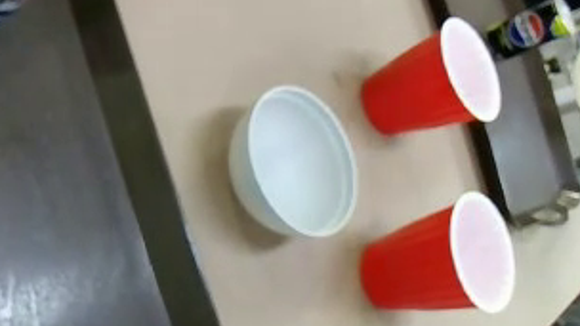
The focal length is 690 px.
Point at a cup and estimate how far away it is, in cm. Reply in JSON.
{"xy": [449, 260], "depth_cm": 50.7}
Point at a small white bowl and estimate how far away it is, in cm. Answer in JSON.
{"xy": [292, 157], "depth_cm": 55.7}
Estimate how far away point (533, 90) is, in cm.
94.5
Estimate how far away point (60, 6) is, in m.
0.447
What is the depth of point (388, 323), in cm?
62.3
